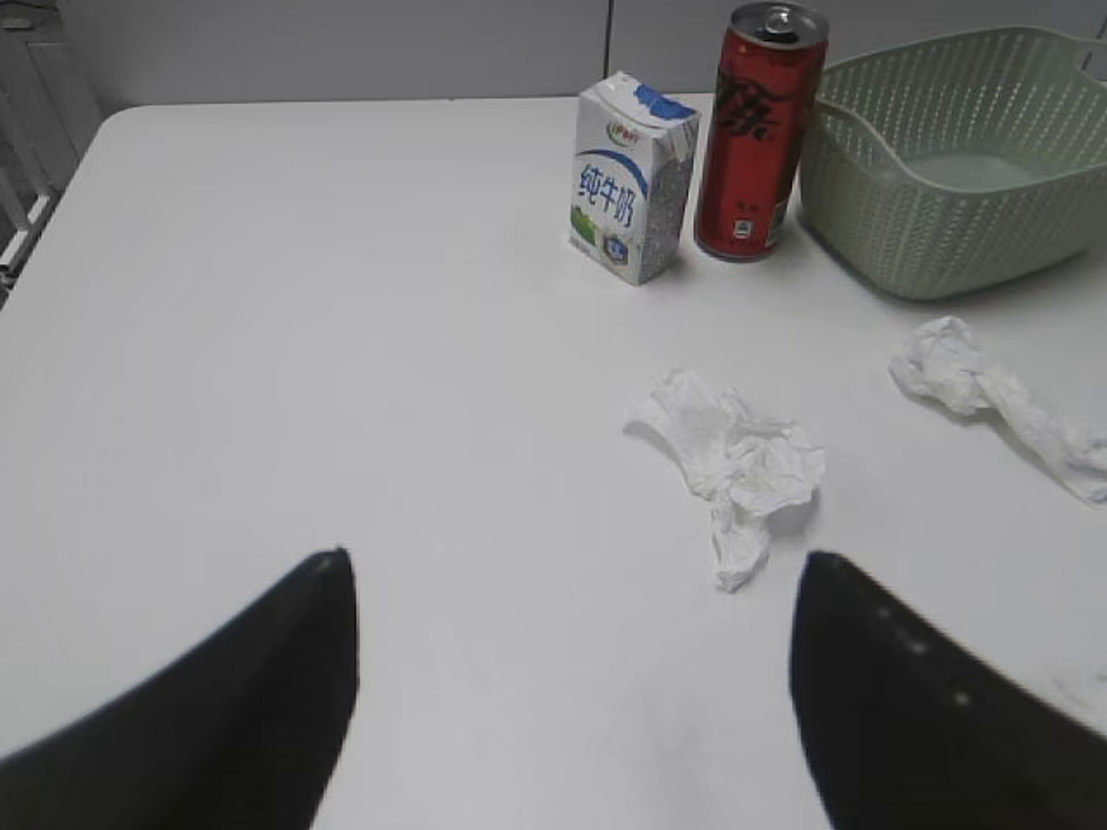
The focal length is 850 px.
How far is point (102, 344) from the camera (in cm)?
49.7
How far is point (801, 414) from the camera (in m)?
0.471
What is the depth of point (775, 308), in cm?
53.0
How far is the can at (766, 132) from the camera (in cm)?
49.9
